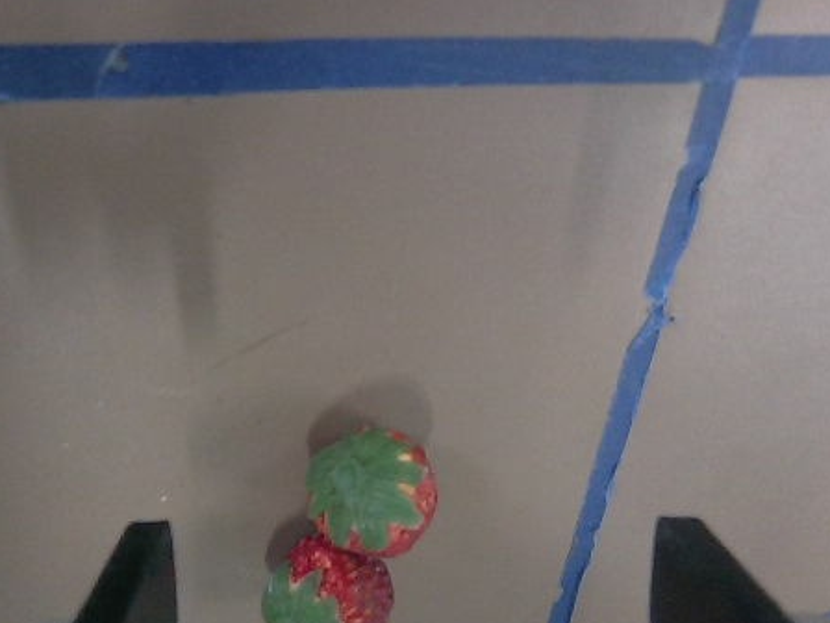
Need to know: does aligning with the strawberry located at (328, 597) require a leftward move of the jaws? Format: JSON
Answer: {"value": true}
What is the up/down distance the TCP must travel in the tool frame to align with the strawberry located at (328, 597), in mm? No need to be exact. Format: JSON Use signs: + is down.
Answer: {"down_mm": 35}
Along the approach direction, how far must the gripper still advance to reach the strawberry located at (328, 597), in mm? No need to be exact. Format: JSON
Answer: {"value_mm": 45}
